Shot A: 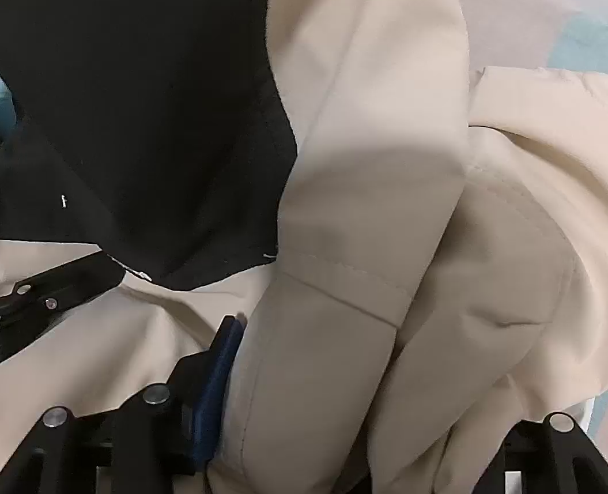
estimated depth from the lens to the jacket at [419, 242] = 6.7 centimetres.
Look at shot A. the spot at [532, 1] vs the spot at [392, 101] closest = The spot at [392, 101].
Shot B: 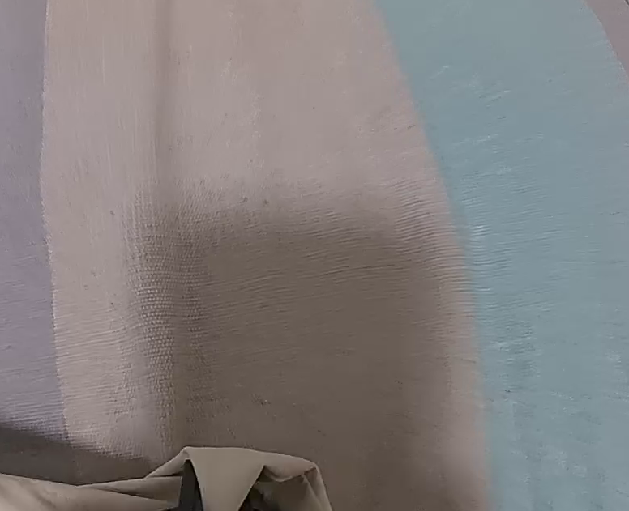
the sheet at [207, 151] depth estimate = 15.3 centimetres.
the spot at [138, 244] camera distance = 14.6 centimetres.
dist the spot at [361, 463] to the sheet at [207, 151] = 10.5 centimetres.
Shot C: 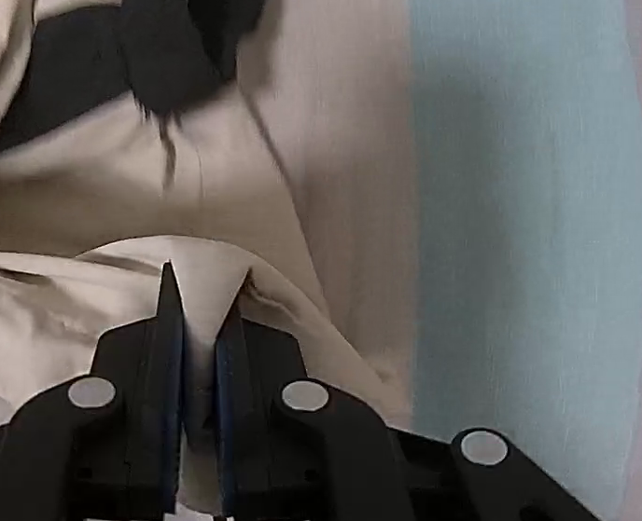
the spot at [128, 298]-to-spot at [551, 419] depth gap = 19.0 centimetres.
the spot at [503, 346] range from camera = 30.6 centimetres.
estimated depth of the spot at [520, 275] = 30.1 centimetres.
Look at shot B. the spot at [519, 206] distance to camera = 16.3 centimetres.
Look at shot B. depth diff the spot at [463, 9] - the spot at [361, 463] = 4.6 centimetres.
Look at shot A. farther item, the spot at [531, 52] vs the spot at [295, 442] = The spot at [531, 52].
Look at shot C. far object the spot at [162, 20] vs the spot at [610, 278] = The spot at [610, 278].
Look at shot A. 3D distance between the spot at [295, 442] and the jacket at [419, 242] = 4.8 centimetres.
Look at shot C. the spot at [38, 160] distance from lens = 26.8 centimetres.
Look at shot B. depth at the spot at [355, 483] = 13.7 centimetres.
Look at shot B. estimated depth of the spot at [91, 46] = 15.8 centimetres.
